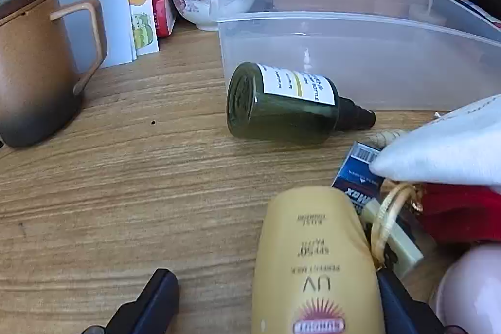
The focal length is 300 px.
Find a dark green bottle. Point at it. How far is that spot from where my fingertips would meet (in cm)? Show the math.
Where the fingertips would meet: at (274, 273), depth ≈ 13.1 cm
Dark green bottle: at (285, 106), depth ≈ 14.1 cm
Ahead = object depth − fingertip depth = 14.1 − 13.1 = 1.0 cm
Right of the fingertips ≈ 0.5 cm
Down from the fingertips ≈ -7.8 cm
Straight-line distance = √(ahead² + right² + down²) = √(1.0² + 0.5² + (-7.8)²) = 7.9 cm
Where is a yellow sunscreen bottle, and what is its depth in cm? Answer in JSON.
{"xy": [318, 318], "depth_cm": 8.5}
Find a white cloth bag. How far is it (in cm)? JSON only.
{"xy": [499, 138], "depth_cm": 8.3}
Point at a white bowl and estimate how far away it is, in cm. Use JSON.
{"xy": [202, 3], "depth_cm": 25.2}
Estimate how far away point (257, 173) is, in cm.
16.4
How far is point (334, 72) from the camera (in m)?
0.175
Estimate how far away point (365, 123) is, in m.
0.185
